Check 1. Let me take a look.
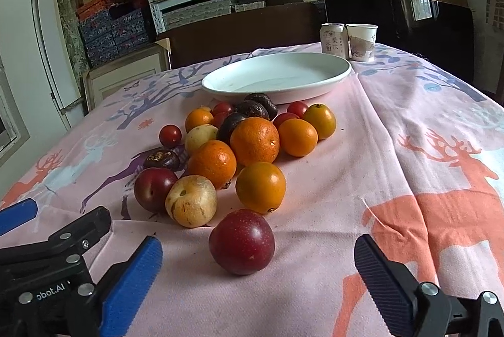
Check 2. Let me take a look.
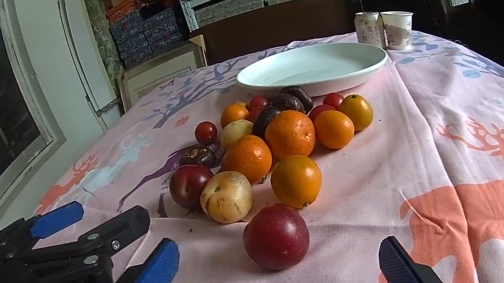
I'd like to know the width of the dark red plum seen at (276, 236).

Something like 38 mm.

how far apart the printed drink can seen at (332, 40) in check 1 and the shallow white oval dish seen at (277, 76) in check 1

Straight line: 170 mm.

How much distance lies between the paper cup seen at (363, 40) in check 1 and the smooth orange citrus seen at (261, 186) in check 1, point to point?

Approximately 468 mm.

